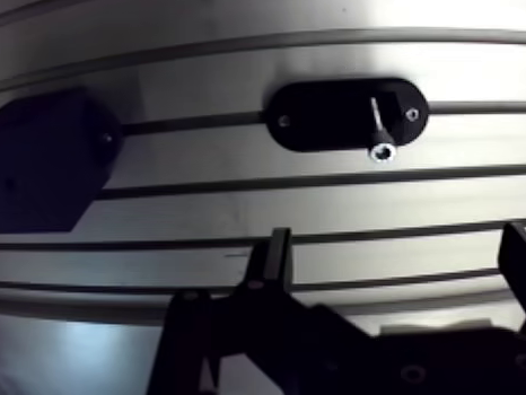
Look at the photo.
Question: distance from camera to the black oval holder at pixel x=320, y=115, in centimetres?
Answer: 26.7 centimetres

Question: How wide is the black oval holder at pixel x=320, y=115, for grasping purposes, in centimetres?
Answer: 4.4 centimetres

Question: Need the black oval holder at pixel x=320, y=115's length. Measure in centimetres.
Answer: 10.5 centimetres

